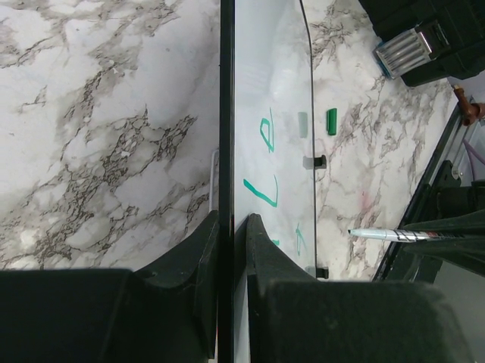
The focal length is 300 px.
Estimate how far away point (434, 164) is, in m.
0.61
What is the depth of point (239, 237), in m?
0.13
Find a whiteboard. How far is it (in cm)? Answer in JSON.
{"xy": [273, 111], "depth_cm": 21.1}
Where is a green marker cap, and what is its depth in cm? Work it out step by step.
Location: (332, 113)
Opposite edges: (331, 109), (331, 134)
Apparent size = 134 - 109 = 25 px
Real size ≈ 4.0 cm
Depth = focal length · real size / apparent size = 300 · 4.0 / 25 = 48.0 cm
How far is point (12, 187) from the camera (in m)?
0.25
